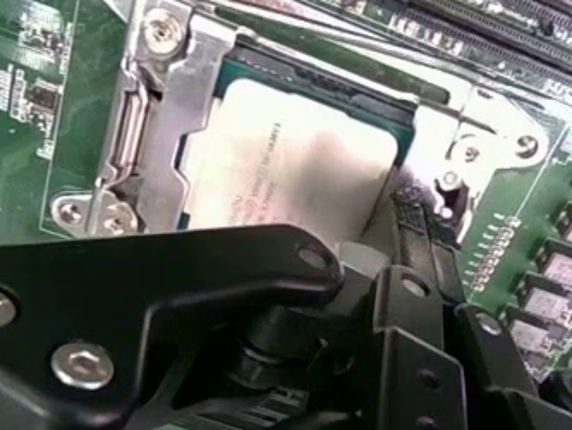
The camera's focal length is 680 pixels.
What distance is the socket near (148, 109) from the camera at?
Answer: About 15.3 cm.
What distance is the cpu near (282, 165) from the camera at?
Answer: About 15.2 cm.
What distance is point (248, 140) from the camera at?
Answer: About 15.1 cm.
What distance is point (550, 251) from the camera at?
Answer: About 15.6 cm.
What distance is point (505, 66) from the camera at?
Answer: About 14.4 cm.
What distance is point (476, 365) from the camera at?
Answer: About 10.4 cm.
